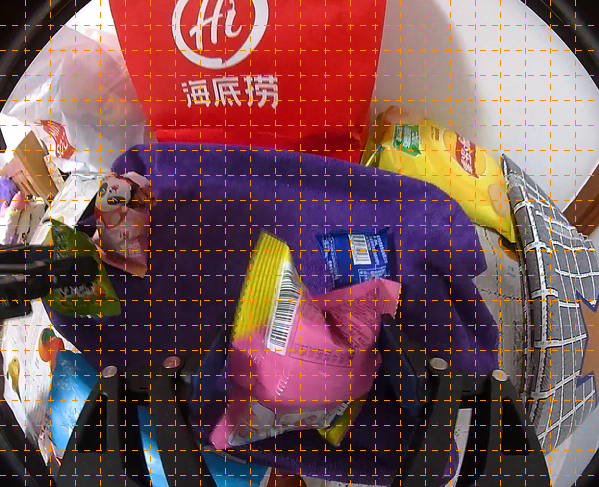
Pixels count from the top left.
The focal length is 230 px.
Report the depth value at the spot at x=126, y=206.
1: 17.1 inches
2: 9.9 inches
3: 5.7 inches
3
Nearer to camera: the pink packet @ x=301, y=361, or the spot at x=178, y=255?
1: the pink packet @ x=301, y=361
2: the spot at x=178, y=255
1
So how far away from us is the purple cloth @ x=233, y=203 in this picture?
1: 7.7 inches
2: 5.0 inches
1
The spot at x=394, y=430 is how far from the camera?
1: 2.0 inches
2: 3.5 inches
2
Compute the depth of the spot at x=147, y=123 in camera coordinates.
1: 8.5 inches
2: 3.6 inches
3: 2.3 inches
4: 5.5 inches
1
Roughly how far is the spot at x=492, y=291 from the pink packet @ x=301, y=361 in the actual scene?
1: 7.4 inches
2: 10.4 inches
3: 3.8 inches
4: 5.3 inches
1
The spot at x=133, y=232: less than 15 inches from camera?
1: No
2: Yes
2
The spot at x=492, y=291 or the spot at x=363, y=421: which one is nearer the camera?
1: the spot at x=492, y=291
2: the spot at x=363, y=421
2
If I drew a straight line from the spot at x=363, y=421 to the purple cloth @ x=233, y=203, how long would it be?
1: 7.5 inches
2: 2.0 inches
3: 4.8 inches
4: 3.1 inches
1
